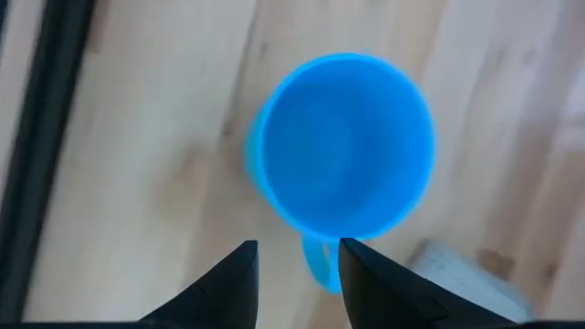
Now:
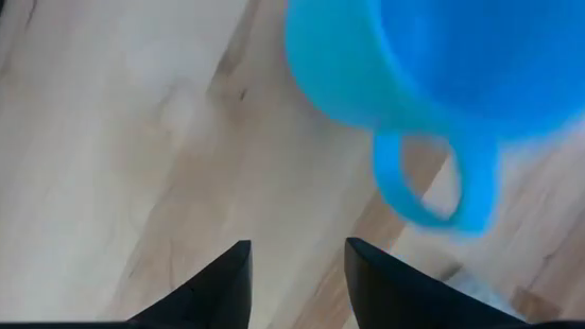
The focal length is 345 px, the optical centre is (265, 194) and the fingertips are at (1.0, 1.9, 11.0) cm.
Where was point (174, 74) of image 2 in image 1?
[189, 141]
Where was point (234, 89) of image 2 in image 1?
[235, 143]
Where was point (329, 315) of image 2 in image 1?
[336, 318]
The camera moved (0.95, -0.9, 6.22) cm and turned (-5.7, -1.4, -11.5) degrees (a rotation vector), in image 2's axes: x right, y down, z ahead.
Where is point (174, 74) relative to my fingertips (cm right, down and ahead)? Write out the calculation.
Same point in image 1: (189, 141)
Lens distortion: small
Corrected for the turn = (189, 141) rotated by (5.7, 1.4, 11.5) degrees = (212, 92)
Shift in x = 212 − 174 = 38 px
Pixels from centre = 212 − 265 = -53 px
Depth = (focal length × move right − pixels from centre × move ahead) ÷ shift = (345 × 0.95 − (-53) × 6.22) ÷ 38 = (327.75 − (-329.66)) ÷ 38 = 657.41 ÷ 38 = 17.3 cm
Right of the camera = (x − centre x) × depth ÷ focal length = (174 − 265) × 17.3 ÷ 345 = -4.6 cm
Down from the camera = (y − centre y) × depth ÷ focal length = (74 − 194) × 17.3 ÷ 345 = -6.0 cm
From the fingertips = (right, down, depth) − fingertips = (-4.6, -6.0, 17.3) − (1.0, 1.9, 11.0) = (-5.6, -7.9, 6.3) cm
Would closing now pinch that exact spot? no
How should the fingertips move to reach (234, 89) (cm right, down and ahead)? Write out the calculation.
Same point in image 1: (235, 143)
Lens distortion: small
Corrected for the turn = (235, 143) rotated by (5.7, 1.4, 11.5) degrees = (257, 103)
Shift in x = 257 − 234 = 23 px
Pixels from centre = 257 − 265 = -8 px
Depth = (focal length × move right − pixels from centre × move ahead) ÷ shift = (345 × 0.95 − (-8) × 6.22) ÷ 23 = (327.75 − (-49.76)) ÷ 23 = 377.51 ÷ 23 = 16.4 cm
Right of the camera = (x − centre x) × depth ÷ focal length = (234 − 265) × 16.4 ÷ 345 = -1.5 cm
Down from the camera = (y − centre y) × depth ÷ focal length = (89 − 194) × 16.4 ÷ 345 = -5.0 cm
From the fingertips = (right, down, depth) − fingertips = (-1.5, -5.0, 16.4) − (1.0, 1.9, 11.0) = (-2.5, -6.9, 5.4) cm
Would closing now pinch that exact spot? no
